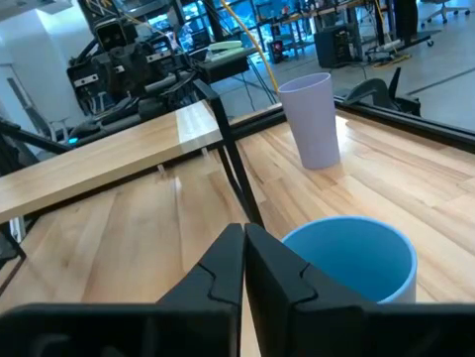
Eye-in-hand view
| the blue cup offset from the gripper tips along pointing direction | 87 millimeters |
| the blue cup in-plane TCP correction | 84 millimeters to the right and 62 millimeters down |
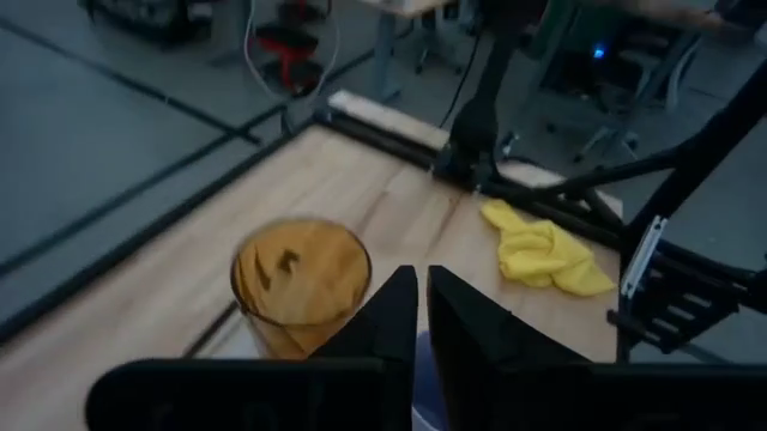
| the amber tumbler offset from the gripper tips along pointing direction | 158 millimeters |
